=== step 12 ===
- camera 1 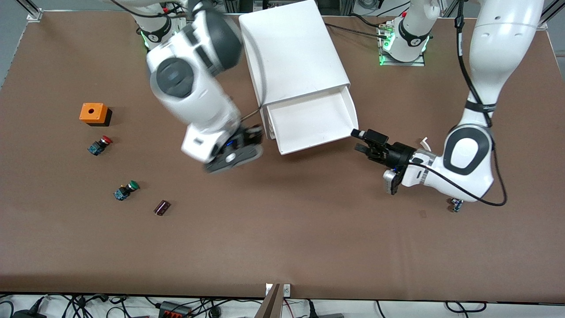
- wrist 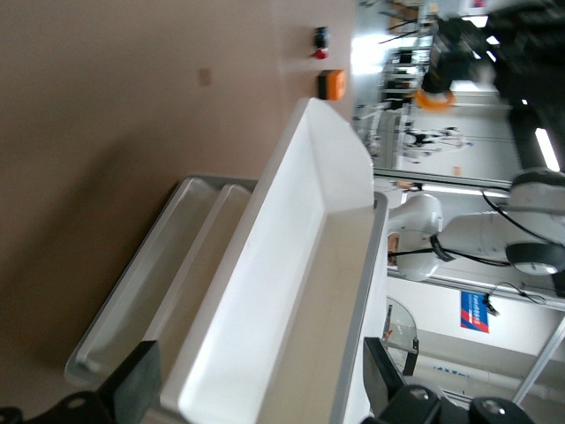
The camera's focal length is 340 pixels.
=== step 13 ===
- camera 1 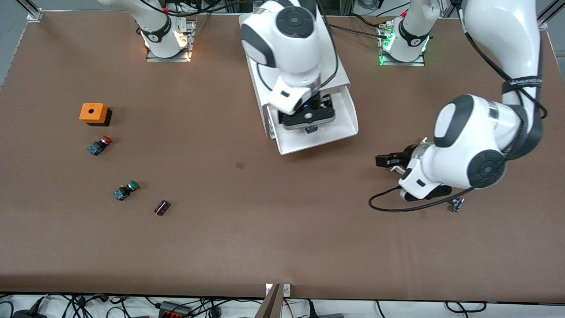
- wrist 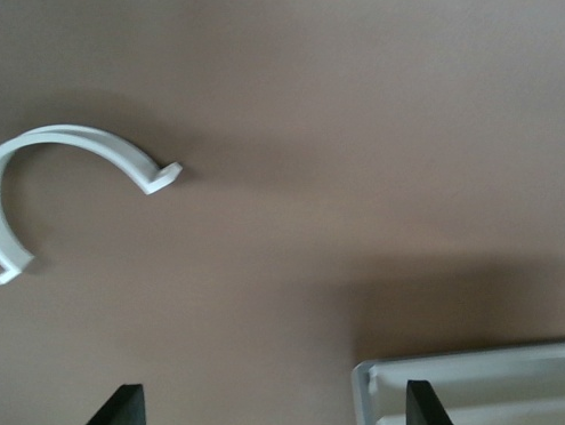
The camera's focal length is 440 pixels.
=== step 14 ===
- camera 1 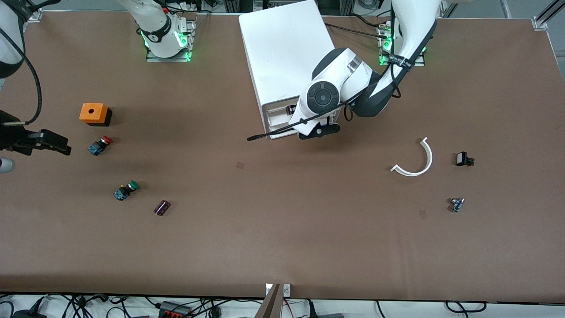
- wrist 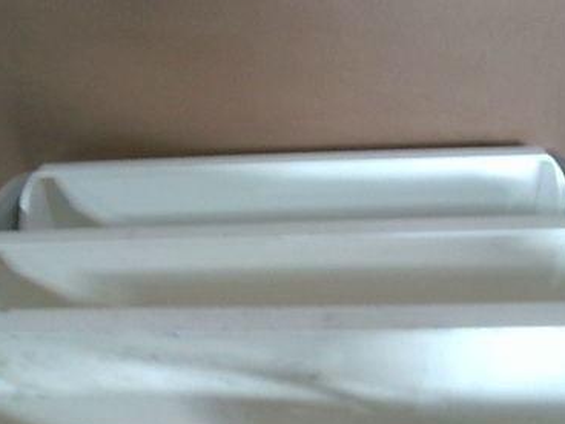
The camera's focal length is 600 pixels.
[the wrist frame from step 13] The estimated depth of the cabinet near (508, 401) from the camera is 17.0 in.
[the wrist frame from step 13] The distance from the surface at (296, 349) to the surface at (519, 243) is 9.8 in.
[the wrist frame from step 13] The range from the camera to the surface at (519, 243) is 16.0 in.
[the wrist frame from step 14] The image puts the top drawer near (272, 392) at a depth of 6.9 in.
